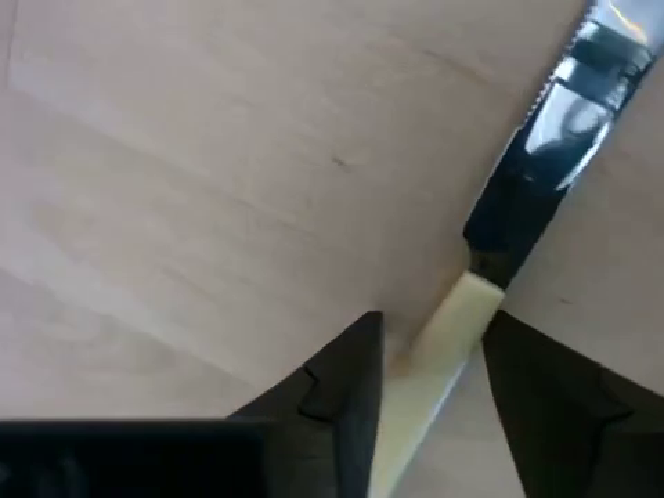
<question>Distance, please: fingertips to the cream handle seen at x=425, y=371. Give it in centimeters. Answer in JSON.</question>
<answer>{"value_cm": 1.4}</answer>
